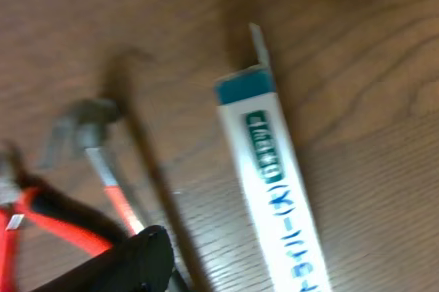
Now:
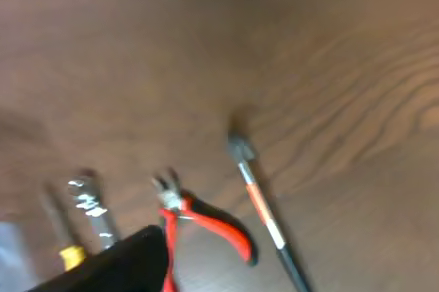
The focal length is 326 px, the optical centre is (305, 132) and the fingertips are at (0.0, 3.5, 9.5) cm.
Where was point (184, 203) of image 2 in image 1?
[22, 198]
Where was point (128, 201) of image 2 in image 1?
out of view
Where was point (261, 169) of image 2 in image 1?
[152, 152]
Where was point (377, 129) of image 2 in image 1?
[346, 103]
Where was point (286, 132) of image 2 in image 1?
[200, 95]
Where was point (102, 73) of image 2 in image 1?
out of view
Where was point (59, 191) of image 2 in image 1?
out of view
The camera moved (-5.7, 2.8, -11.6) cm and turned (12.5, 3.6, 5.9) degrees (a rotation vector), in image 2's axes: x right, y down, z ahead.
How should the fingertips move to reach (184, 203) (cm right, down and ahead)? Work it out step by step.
Match in image 1: (22, 198)
Lens distortion: small
Without the rotation = (22, 198) rotated by (-12.5, -3.6, -5.9) degrees = (-30, 319)
Disparity in x = -30 − 184 = -214 px
Pixels from centre = -30 − 305 = -335 px
Depth = (focal length × move right − pixels from centre × move ahead) ÷ disparity = (326 × (-5.7) − (-335) × (-11.6)) ÷ (-214) = (-1858.2 − 3886) ÷ (-214) = -5744.2 ÷ (-214) = 26.8 cm
Right of the camera = (x − centre x) × depth ÷ focal length = (184 − 305) × 26.8 ÷ 326 = -9.9 cm
Down from the camera = (y − centre y) × depth ÷ focal length = (203 − 132) × 26.8 ÷ 326 = 5.8 cm
Offset = (right, down, depth) − fingertips = (-9.9, 5.8, 26.8) − (0.0, 3.5, 9.5) = (-9.9, 2.3, 17.3) cm
Would closing now pinch that exact spot? no
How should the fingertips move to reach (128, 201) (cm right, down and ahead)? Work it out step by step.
Match in image 1: out of view, so can't triangulate
Estimated depth ≈ 26.6 cm
Right of the camera ≈ -14.6 cm
Down from the camera ≈ 5.7 cm
Offset = (right, down, depth) − fingertips = (-14.6, 5.7, 26.6) − (0.0, 3.5, 9.5) = (-14.6, 2.2, 17.1) cm
Would closing now pinch that exact spot? no
